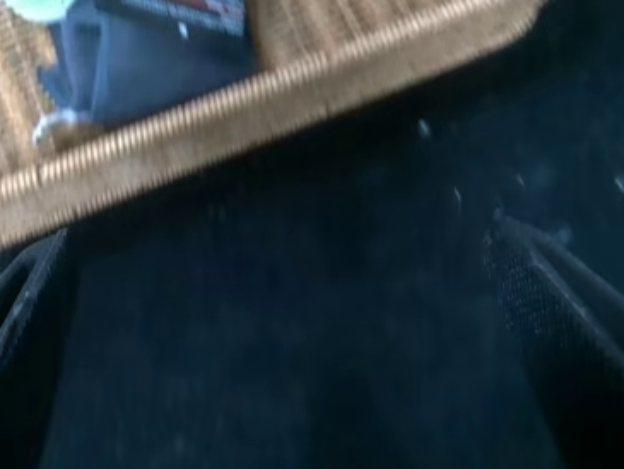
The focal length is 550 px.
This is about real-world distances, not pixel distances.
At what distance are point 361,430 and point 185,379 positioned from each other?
0.093 meters

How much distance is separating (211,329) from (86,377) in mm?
70

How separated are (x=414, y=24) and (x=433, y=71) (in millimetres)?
67

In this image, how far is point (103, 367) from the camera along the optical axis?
0.892 ft

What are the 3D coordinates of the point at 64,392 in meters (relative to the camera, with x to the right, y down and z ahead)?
(-0.128, 0.082, 0.267)

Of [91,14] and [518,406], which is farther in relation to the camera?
[518,406]

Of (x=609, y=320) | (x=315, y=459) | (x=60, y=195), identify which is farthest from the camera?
(x=315, y=459)

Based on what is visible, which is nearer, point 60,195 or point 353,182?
point 60,195

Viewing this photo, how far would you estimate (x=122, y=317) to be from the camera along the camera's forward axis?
0.277m

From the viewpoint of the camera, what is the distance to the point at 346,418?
27.9 centimetres

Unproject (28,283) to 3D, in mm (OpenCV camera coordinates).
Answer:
(-51, 9, 93)

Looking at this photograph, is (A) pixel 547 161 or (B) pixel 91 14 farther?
(A) pixel 547 161

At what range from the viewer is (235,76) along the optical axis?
0.278 metres

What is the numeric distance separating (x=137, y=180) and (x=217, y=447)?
0.141 meters

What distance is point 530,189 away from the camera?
30.8cm

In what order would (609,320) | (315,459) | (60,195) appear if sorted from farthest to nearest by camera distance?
(315,459) → (60,195) → (609,320)

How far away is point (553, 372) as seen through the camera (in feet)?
0.334

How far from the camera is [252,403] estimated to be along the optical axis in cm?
27.6

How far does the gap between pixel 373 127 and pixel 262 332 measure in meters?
0.124

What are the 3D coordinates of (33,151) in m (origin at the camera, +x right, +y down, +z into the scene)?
(-0.149, -0.045, 0.280)

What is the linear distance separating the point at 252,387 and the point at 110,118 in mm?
151

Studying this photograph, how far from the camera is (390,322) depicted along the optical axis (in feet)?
0.949

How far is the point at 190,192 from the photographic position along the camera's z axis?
29.1 centimetres
